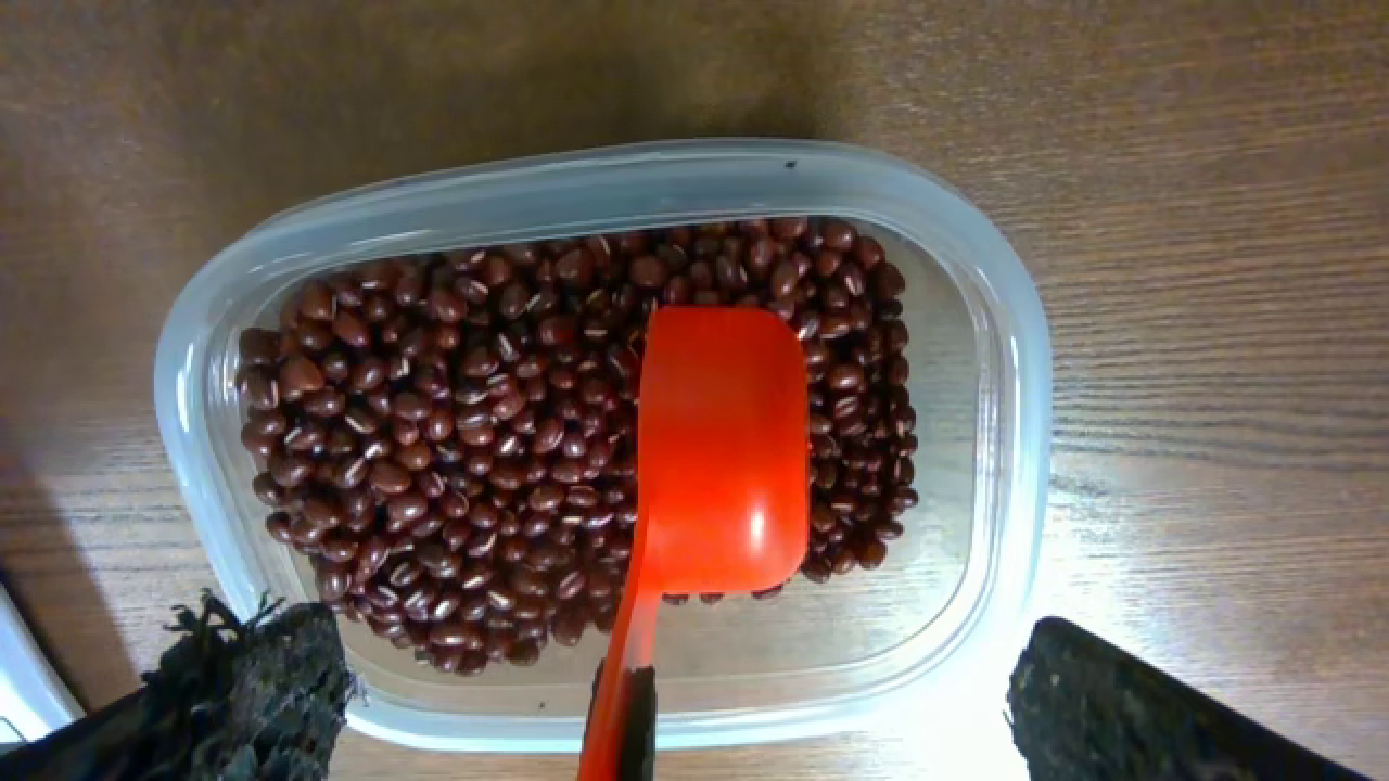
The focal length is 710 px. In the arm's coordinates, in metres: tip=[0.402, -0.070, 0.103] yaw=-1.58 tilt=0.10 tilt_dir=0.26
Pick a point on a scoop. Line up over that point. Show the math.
Scoop: at (717, 454)
Spot straight below the gripper: (693, 525)
Gap right in the picture ≈ 0.004 m
Gap up in the picture ≈ 0.012 m
Picture right, in the arm's axes = (cos(yaw), sin(yaw)) = (cos(-1.58), sin(-1.58)) = (-0.009, -1.000)
Picture up, in the arm's axes = (-sin(yaw), cos(yaw)) = (1.000, -0.009)
Move = gap right × picture right + gap up × picture up = 0.004 × (-0.009, -1.000) + 0.012 × (1.000, -0.009) = (0.012, -0.004) m
New position = tip + move = (0.402, -0.070) + (0.012, -0.004) = (0.414, -0.074) m
Length of the move = √(0.012² + (-0.004)²) = 0.013 m
Lined up before the move (within 0.02 m)? 0.013 < 0.02, so yes
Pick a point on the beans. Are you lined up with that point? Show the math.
Beans: at (435, 478)
Spot straight below the gripper: (693, 525)
Gap right in the picture ≈ -0.055 m
Gap up in the picture ≈ -0.003 m
Picture right, in the arm's axes = (cos(yaw), sin(yaw)) = (cos(-1.58), sin(-1.58)) = (-0.009, -1.000)
Picture up, in the arm's axes = (-sin(yaw), cos(yaw)) = (1.000, -0.009)
Move = gap right × picture right + gap up × picture up = -0.055 × (-0.009, -1.000) + (-0.003) × (1.000, -0.009) = (-0.003, 0.055) m
New position = tip + move = (0.402, -0.070) + (-0.003, 0.055) = (0.399, -0.015) m
Length of the move = √((-0.003)² + 0.055²) = 0.055 m
Lined up (within 0.02 m)? 0.055 ≥ 0.02, so no
